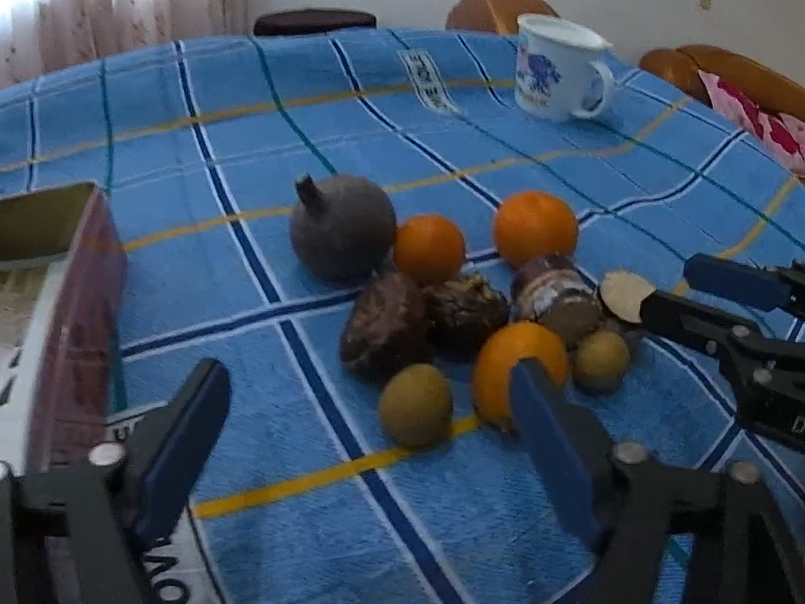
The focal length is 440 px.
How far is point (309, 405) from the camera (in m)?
0.155
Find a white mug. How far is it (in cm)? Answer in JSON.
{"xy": [566, 81], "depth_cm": 38.2}
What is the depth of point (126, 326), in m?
0.178
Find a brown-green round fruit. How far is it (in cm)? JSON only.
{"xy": [415, 410], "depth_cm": 13.6}
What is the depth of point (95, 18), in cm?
106.6
